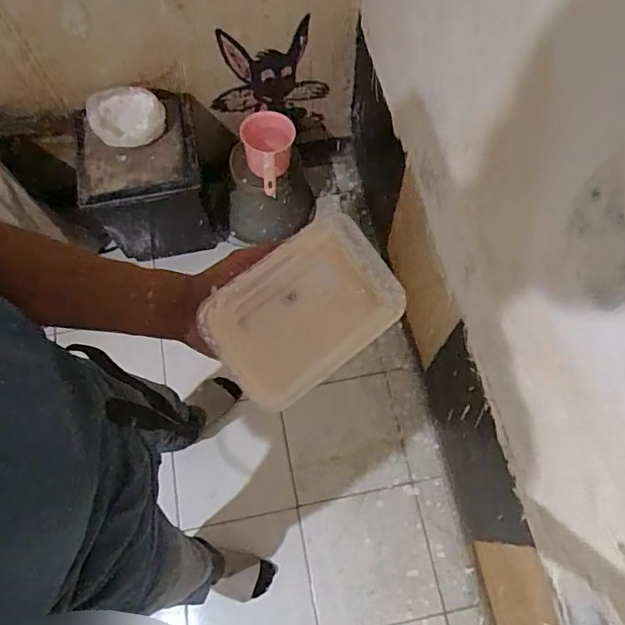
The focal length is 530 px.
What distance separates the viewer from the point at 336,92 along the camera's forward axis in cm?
150.4

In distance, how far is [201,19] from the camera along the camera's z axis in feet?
3.900

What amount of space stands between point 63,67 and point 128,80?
0.140m

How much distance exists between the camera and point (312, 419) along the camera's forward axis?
1444 millimetres

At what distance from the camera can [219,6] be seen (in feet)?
3.837

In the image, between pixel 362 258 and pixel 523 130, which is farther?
pixel 523 130

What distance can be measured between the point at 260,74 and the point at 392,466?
3.468 feet

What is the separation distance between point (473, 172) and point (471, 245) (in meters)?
0.138

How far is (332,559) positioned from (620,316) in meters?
1.009

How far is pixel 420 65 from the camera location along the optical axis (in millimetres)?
1275

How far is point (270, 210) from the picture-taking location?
1.455 m

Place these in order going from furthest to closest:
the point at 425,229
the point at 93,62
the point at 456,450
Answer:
the point at 456,450, the point at 93,62, the point at 425,229

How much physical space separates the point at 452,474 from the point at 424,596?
0.292 metres

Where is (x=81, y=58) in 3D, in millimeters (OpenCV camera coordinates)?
(-518, -568, 1196)

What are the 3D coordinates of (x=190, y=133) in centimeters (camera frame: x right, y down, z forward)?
(-30.6, -45.1, 134.4)

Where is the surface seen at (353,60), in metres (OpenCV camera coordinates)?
(0.106, -0.651, 1.381)

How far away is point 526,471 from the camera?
0.856m

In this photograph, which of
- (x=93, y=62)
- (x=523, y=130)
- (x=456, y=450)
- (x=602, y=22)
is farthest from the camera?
(x=456, y=450)

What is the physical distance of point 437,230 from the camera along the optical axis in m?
1.024

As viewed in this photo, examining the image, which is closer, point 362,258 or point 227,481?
point 362,258

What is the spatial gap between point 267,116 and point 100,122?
39.8cm

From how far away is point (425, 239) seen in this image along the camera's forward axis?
1.100 m

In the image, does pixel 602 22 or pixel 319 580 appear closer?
pixel 602 22
